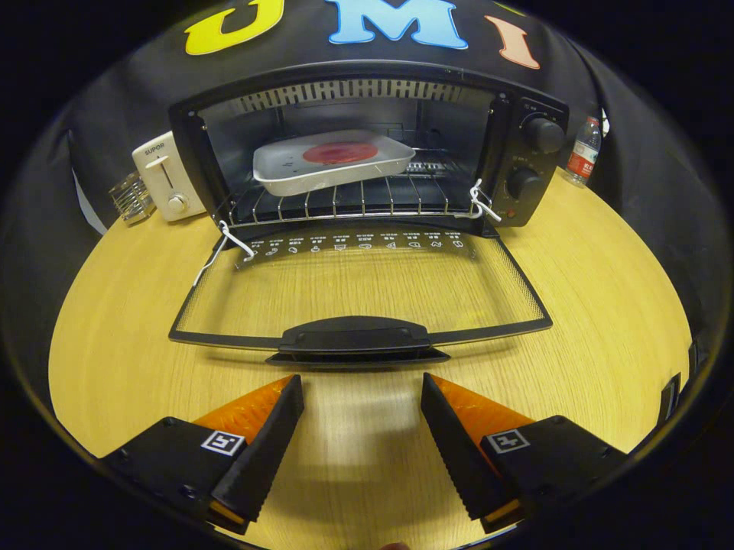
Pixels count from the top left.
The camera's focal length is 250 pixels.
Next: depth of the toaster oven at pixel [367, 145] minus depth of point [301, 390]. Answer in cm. It's 8.9 centimetres farther away.
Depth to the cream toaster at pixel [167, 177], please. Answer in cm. Close to 22.4 centimetres.
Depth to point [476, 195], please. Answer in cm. About 19.7 centimetres.
